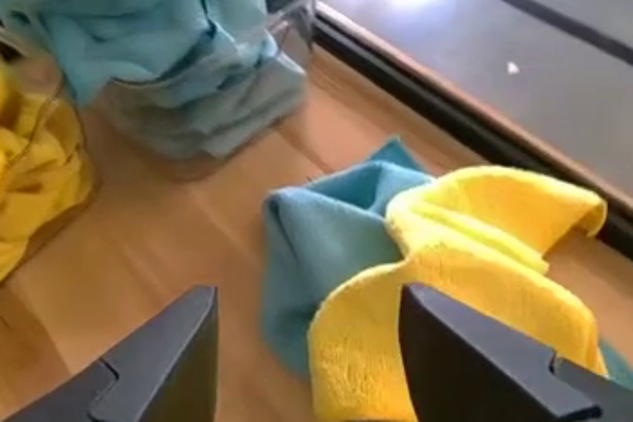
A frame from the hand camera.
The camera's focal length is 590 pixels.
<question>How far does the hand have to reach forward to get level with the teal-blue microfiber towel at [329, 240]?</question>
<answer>approximately 8.4 in</answer>
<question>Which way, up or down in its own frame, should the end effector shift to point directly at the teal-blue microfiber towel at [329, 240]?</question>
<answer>down</answer>
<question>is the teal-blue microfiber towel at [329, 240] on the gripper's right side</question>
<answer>yes</answer>
